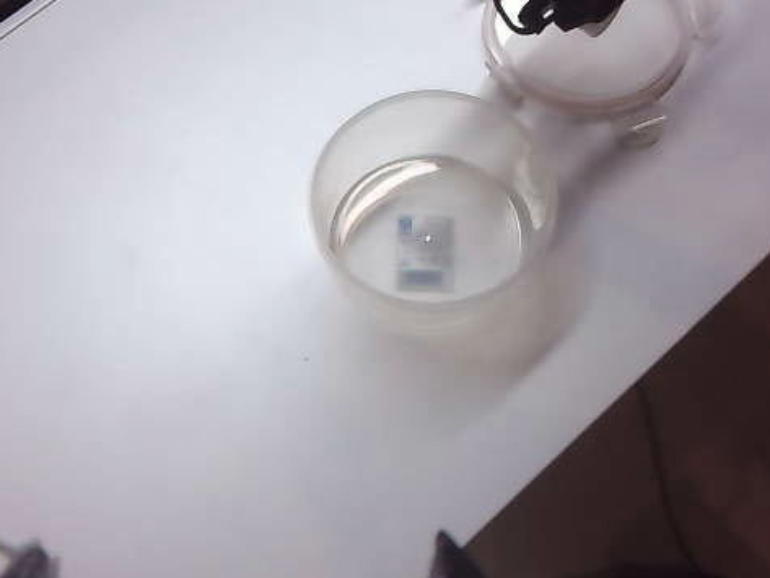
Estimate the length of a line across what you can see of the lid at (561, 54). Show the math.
Physical size ≈ 15.5 cm
Edge pixels: (491, 68), (691, 29)
Size in pixels = √((691 − 491)² + (68 − 29)²) = 204 px
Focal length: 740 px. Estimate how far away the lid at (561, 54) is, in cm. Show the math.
Depth = focal length × physical size ÷ size in pixels = 740 × 15.5 ÷ 204 = 56.2 cm
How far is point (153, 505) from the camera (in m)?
0.486
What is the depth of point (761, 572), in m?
1.115
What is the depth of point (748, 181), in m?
0.525
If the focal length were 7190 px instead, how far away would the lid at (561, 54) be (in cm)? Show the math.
Depth = focal length × physical size ÷ size in pixels = 7190 × 15.5 ÷ 204 = 546.3 cm
